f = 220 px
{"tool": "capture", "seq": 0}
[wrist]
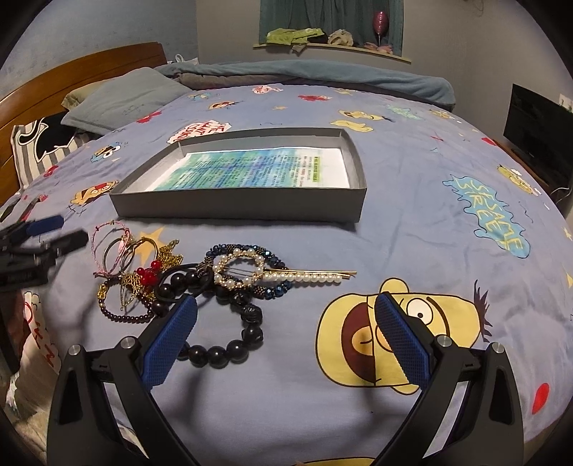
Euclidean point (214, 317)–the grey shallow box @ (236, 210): 97 mm
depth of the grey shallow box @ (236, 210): 199 mm
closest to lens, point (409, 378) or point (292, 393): Point (409, 378)
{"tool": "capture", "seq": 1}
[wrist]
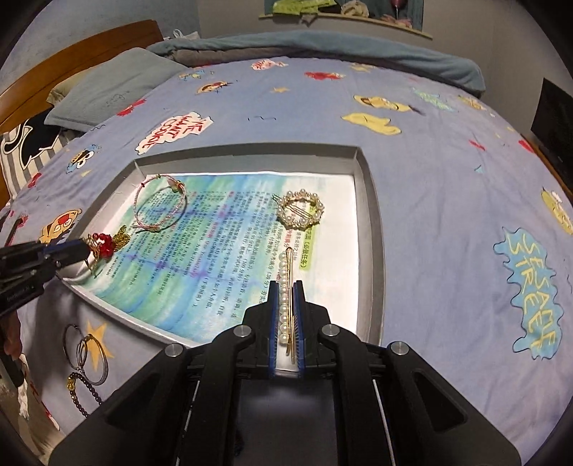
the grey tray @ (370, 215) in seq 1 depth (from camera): 147 mm
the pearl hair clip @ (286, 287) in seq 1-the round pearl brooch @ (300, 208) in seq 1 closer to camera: The pearl hair clip
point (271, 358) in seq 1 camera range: 70 mm
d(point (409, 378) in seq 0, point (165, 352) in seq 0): 96 mm
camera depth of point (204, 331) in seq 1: 130 mm
